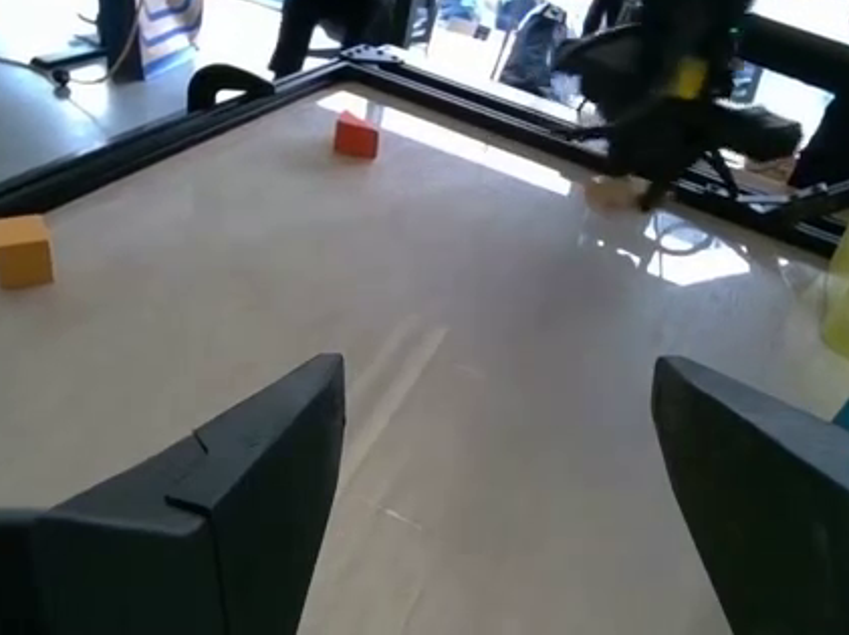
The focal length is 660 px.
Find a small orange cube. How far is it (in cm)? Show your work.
Position in the image: (21, 232)
Edge pixels: (15, 219), (23, 287)
Apparent size = √((23 − 15)² + (287 − 219)²) = 68 px
True size ≈ 4.1 cm
Distance from the camera = focal length × true size ÷ apparent size = 660 × 4.1 ÷ 68 = 39.8 cm
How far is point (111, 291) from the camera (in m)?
0.409
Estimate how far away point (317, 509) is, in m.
0.089
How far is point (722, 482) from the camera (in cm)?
8.5
